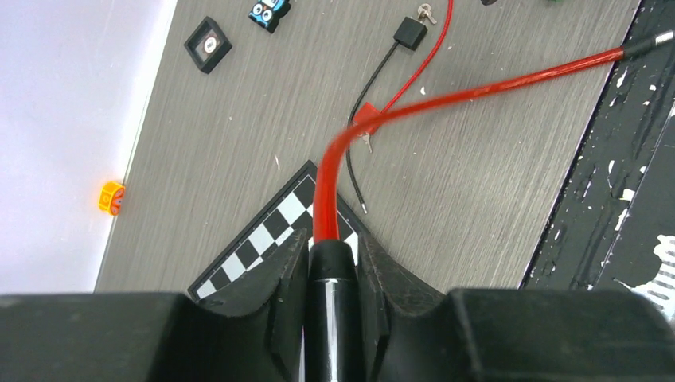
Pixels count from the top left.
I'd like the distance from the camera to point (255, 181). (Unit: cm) 55.7
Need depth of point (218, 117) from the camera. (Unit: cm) 59.5
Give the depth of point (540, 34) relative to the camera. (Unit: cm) 40.1
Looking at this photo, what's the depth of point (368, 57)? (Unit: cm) 48.7
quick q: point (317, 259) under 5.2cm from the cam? no
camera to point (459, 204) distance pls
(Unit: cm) 43.0
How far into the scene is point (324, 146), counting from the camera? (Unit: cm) 50.9
